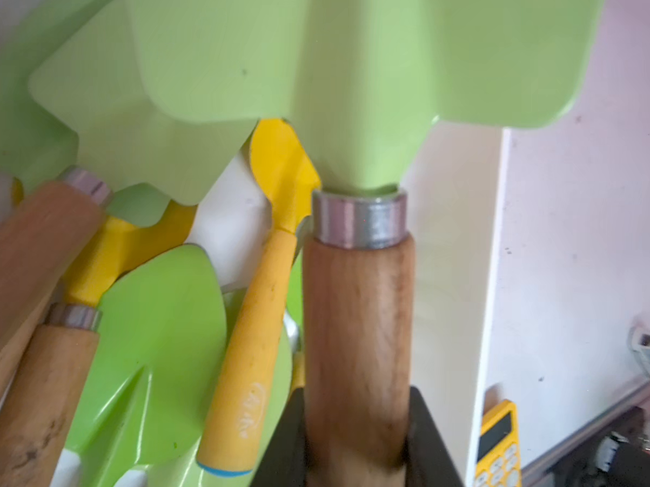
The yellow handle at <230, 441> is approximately 2.2 cm in width.
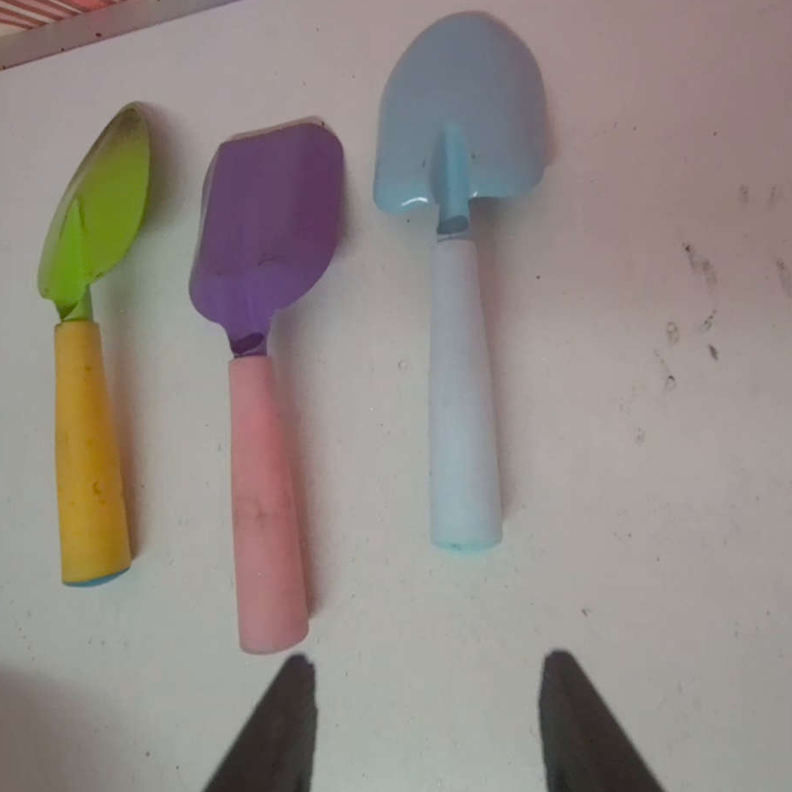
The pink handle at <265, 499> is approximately 2.3 cm in width.
